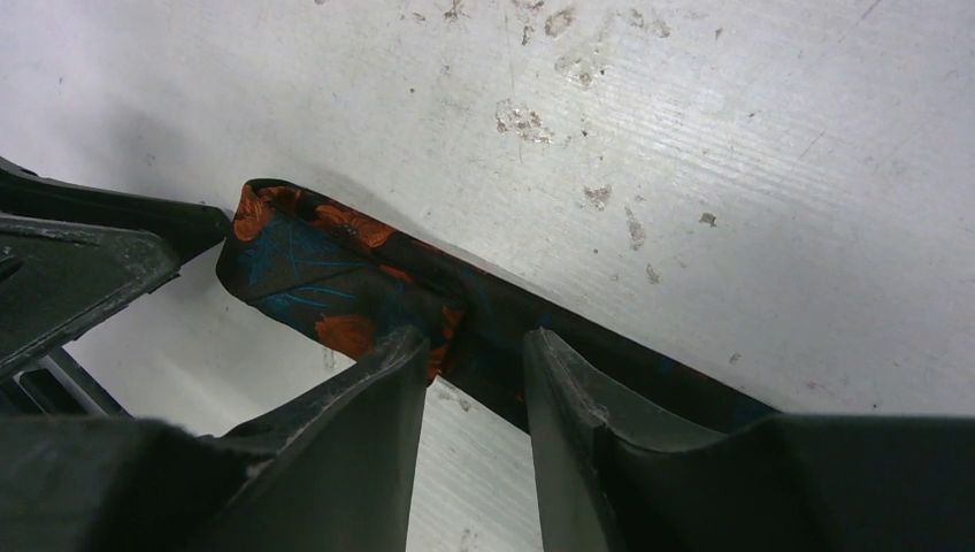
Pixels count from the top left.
The side offset from the fingertips to the curled fabric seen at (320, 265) works out to 6 centimeters to the left.
The along-axis distance from the fingertips to the curled fabric works out to 4 centimeters.
